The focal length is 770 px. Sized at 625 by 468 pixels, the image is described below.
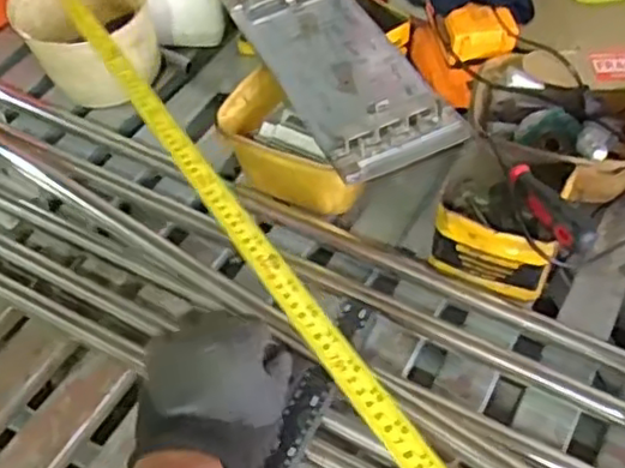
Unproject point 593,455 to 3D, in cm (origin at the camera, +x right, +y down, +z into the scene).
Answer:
(24.6, 19.4, 67.2)

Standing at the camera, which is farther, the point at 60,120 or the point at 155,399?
the point at 60,120

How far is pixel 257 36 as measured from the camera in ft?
2.982

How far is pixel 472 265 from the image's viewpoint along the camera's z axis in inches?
29.55

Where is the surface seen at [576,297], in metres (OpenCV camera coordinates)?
(0.258, 0.062, 0.753)

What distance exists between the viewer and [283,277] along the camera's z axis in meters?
0.530

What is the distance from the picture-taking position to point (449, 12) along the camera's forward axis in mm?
868

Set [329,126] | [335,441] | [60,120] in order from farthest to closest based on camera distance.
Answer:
[60,120]
[329,126]
[335,441]

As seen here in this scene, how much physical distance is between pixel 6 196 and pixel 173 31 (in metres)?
0.300

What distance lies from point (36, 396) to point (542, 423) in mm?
468

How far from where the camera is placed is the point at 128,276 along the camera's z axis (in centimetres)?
78.0

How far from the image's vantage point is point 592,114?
81.7cm

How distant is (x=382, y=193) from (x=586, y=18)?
32.9cm

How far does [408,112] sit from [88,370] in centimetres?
40.2

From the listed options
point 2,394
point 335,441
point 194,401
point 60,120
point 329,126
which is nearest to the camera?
point 194,401

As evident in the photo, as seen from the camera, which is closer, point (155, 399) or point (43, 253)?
point (155, 399)

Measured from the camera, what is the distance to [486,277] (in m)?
0.752

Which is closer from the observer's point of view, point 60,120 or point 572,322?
point 572,322

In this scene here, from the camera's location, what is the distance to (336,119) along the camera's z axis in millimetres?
811

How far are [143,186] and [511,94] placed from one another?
0.421m

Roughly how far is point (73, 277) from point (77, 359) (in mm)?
88

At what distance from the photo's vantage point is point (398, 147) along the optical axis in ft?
2.481

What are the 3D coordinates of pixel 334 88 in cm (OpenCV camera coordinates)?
(2.3, -15.8, 83.8)
